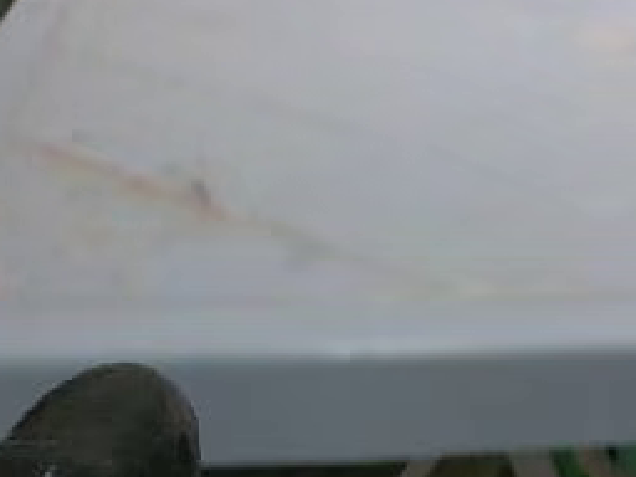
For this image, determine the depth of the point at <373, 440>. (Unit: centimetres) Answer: It's roughly 30.9 centimetres from the lens.
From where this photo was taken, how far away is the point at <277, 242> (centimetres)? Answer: That's 37.6 centimetres.
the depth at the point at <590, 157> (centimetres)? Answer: It's 47.9 centimetres away.
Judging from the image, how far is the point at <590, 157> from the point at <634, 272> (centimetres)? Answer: roughly 12.3 centimetres
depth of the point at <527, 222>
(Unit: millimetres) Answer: About 404 millimetres from the camera.
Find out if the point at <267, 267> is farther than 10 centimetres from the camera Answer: yes
